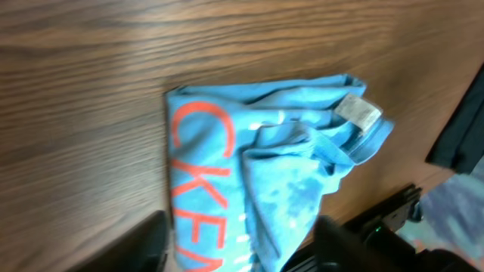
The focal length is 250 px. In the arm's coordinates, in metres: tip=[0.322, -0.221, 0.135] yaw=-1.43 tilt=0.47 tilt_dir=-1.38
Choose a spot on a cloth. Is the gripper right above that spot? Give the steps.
Cloth: pixel (266, 150)
Going straight down, the gripper lands at: (170, 117)
Error right in the picture ≈ 0.065 m
Error up in the picture ≈ -0.024 m
Picture right, in the arm's axes = (cos(yaw), sin(yaw)) = (cos(-1.43), sin(-1.43)) = (0.140, -0.990)
Picture up, in the arm's axes = (-sin(yaw), cos(yaw)) = (0.990, 0.140)
Move = error right * picture right + error up * picture up = 0.065 * (0.140, -0.990) + (-0.024) * (0.990, 0.140) = (-0.015, -0.068) m
Target = tip + move = (0.322, -0.221) + (-0.015, -0.068) = (0.307, -0.289) m
Length of the move = sqrt((-0.015)^2 + (-0.068)^2) = 0.070 m
Lined up (within 0.02 m)? 0.070 >= 0.02, so no
